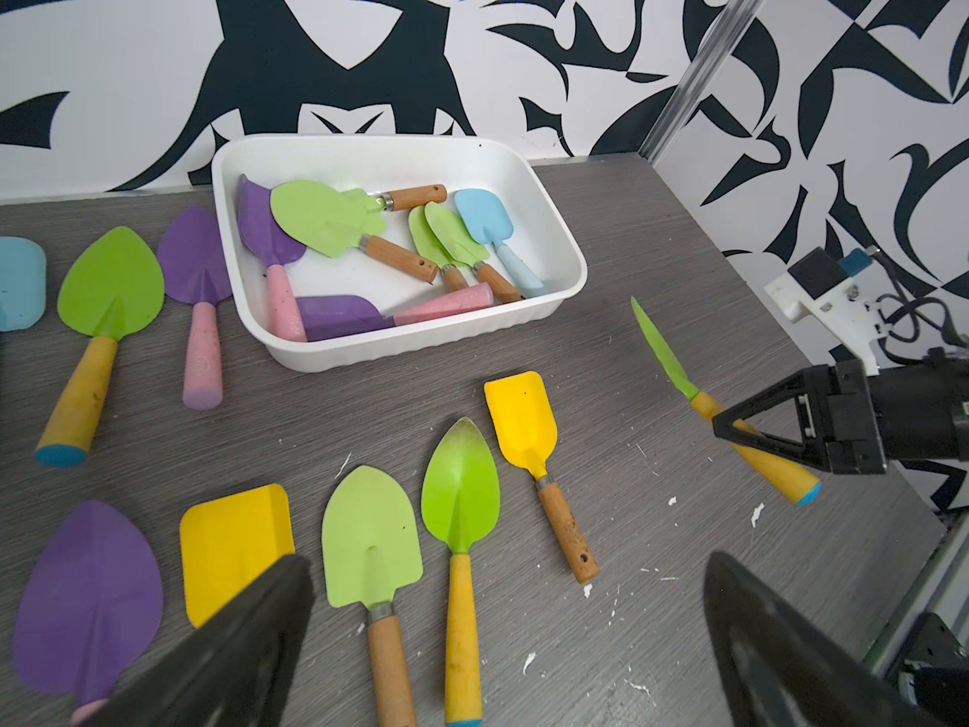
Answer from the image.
<question>How far forward is the pink handle @ (201, 372), measured from the fingertips along where the gripper points? (Unit: centimeters)</question>
<answer>21.7 centimetres.</answer>
<question>Estimate how far the pink handle @ (201, 372) sits to the left or right of the gripper tips. (Unit: centimeters)</question>
<answer>23.5 centimetres to the left.</answer>
